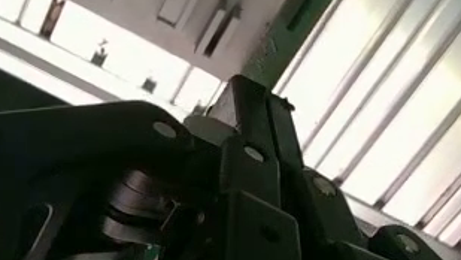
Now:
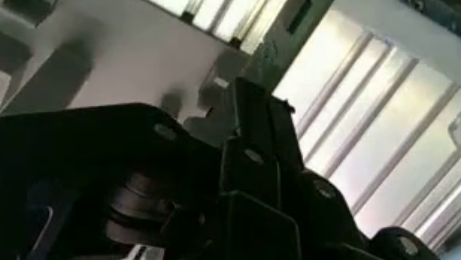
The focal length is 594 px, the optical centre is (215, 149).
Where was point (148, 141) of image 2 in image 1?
on the gripper
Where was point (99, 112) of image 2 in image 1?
on the gripper
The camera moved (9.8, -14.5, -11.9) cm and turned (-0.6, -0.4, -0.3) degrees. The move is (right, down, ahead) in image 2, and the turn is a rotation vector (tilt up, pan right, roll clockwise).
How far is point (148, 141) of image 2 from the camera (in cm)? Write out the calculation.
Match in image 1: it moves with the camera, so can't triangulate
Depth ≈ 11.1 cm
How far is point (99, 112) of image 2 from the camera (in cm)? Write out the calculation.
Match in image 1: it moves with the camera, so can't triangulate
Depth ≈ 11.1 cm
